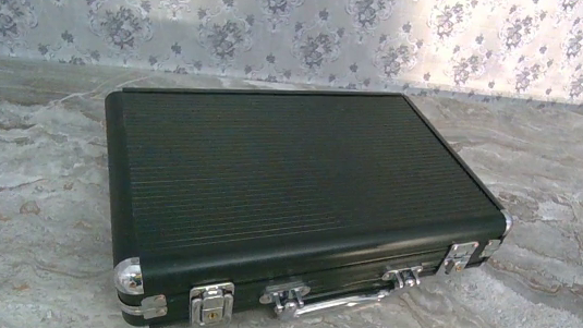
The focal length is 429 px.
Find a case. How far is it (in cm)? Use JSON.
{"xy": [287, 170], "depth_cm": 32.9}
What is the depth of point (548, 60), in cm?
65.9
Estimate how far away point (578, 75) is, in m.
0.70
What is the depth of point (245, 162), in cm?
32.4
